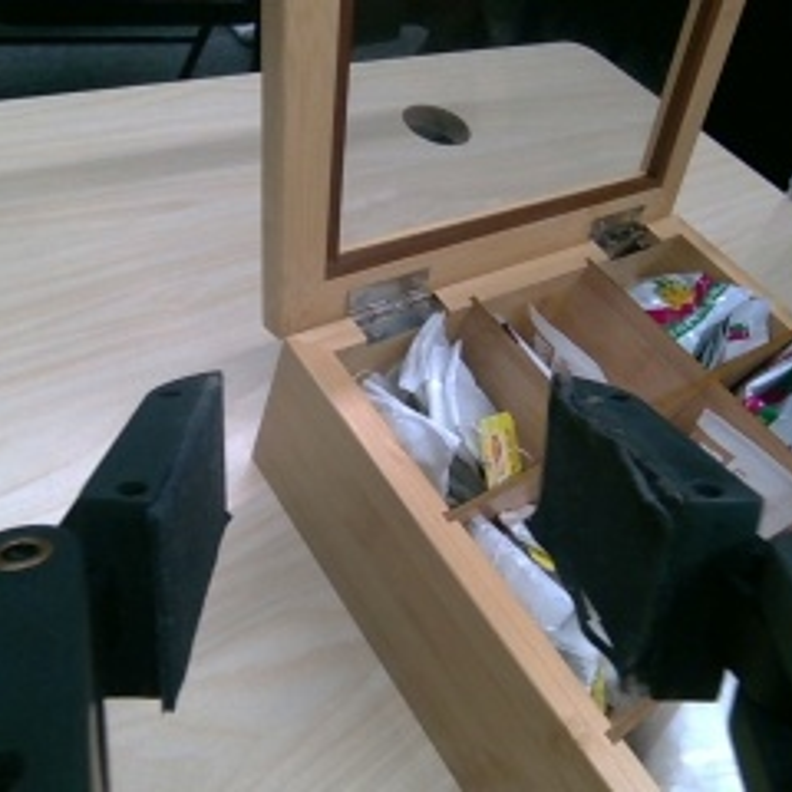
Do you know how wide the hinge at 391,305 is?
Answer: 1.9 cm
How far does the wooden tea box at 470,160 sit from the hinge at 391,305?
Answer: 6.3 cm
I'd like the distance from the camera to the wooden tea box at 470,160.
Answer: 26.8 cm
